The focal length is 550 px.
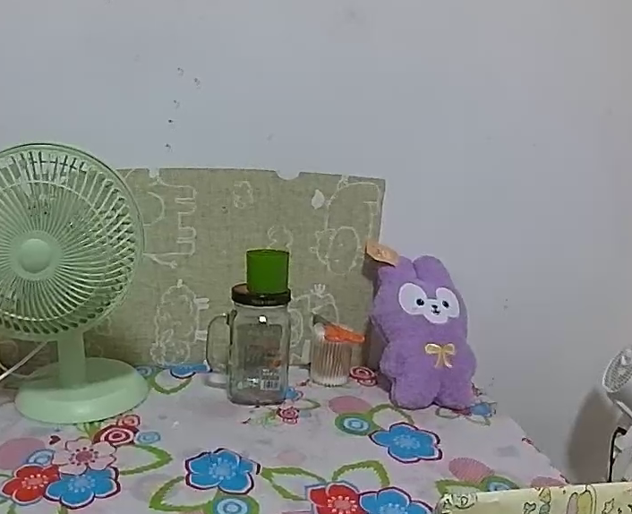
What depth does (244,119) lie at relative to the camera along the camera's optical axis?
735 millimetres

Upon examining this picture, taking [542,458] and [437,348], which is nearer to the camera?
[542,458]

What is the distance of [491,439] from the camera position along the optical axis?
2.050 feet

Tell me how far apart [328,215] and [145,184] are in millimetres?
252

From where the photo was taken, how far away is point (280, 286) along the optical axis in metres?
0.651

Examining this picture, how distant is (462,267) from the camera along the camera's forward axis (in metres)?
0.835

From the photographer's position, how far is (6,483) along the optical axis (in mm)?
433

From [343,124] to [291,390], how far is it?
1.230 feet

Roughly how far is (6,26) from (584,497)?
84.3 cm

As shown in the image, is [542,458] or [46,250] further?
[542,458]

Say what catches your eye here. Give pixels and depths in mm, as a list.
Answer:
- green lid (268, 273): 642 mm
- purple plush rabbit (426, 333): 706 mm
- green desk fan (50, 275): 496 mm
- small cotton-swab tub (332, 355): 726 mm
- flowered tablecloth (117, 481): 461 mm

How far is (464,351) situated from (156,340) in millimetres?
430

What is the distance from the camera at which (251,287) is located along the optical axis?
25.47 inches

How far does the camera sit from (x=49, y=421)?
22.12 inches

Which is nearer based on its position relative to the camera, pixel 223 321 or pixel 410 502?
pixel 410 502

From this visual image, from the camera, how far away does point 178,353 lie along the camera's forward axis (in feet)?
2.525

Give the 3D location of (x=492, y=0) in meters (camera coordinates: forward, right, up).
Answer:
(0.772, 0.285, 0.417)

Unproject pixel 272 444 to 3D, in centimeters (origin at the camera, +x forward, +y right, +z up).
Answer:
(56.1, -4.4, -19.8)
